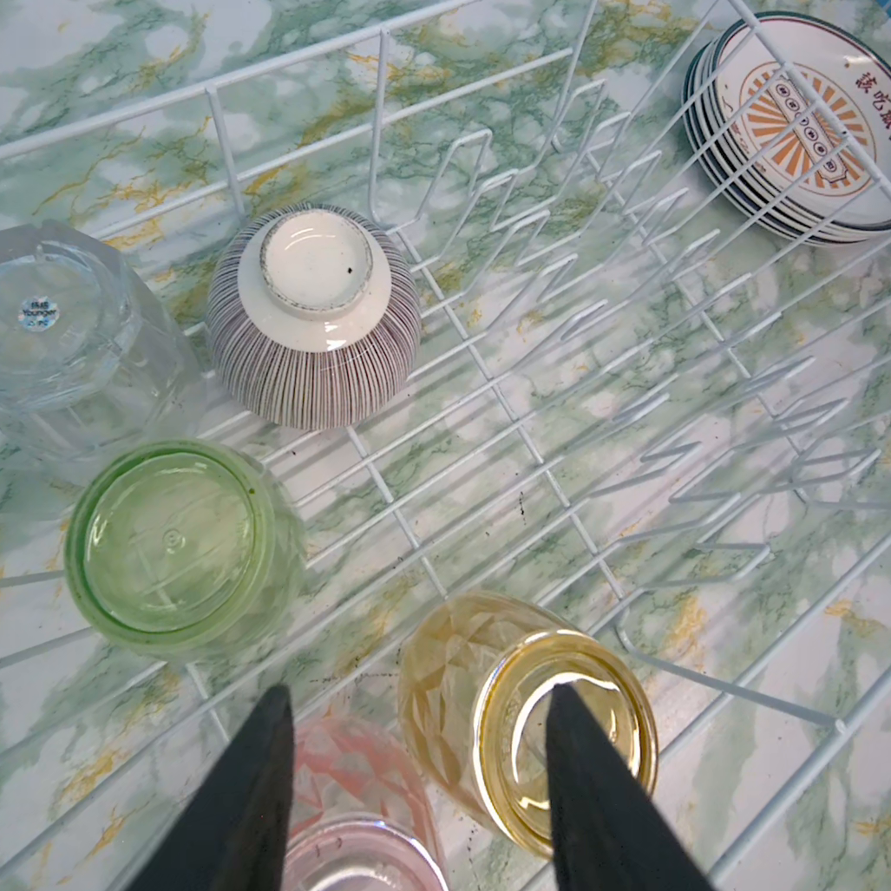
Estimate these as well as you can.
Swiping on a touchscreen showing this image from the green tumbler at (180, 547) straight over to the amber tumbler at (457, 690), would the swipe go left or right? right
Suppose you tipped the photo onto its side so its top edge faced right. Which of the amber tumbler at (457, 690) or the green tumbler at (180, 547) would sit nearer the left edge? the amber tumbler
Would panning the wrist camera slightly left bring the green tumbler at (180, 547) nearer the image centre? yes
